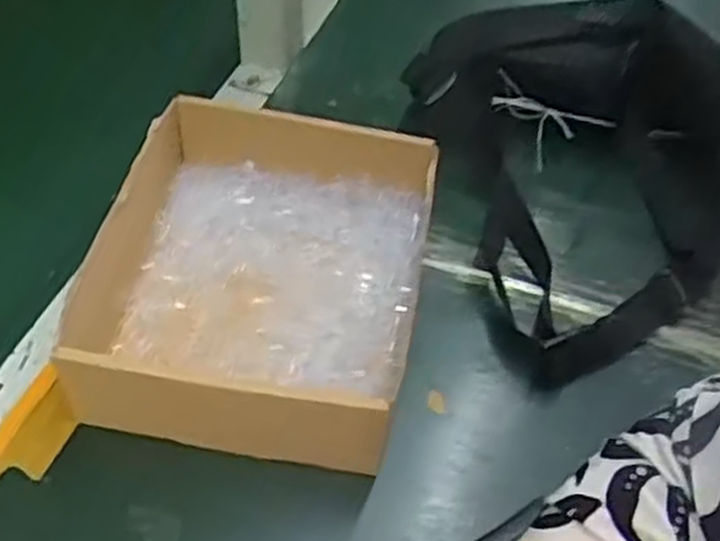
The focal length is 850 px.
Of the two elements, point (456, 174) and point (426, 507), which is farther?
point (456, 174)

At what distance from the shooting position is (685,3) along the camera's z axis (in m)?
0.86

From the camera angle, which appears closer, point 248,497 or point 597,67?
point 248,497

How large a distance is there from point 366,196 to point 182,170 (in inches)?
4.75

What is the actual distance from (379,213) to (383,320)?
0.08 m

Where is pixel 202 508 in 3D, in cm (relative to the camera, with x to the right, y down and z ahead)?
(-8.2, 12.4, 44.3)

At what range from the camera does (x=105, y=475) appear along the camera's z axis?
0.45m

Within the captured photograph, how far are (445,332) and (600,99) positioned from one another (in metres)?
0.23

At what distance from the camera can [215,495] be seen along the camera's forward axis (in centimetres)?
45.0

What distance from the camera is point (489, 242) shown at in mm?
587

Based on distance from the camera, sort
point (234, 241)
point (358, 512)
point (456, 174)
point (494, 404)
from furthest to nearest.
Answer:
point (456, 174) > point (234, 241) > point (494, 404) > point (358, 512)

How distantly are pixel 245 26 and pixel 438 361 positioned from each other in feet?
1.02

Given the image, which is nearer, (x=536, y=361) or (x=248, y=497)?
(x=248, y=497)

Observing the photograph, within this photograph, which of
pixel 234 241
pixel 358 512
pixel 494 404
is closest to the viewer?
pixel 358 512

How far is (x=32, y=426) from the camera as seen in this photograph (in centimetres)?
47.1

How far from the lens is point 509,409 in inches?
19.57

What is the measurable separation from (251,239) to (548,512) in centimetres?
25.7

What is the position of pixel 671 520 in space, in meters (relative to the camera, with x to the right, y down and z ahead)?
(0.136, 0.109, 0.366)

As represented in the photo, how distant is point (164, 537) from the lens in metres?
0.43

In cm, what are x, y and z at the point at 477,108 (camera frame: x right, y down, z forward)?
(8.5, -11.7, 61.6)

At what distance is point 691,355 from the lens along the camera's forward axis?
0.54 metres

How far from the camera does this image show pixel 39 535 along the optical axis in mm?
426

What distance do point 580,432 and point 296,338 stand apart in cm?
17.5
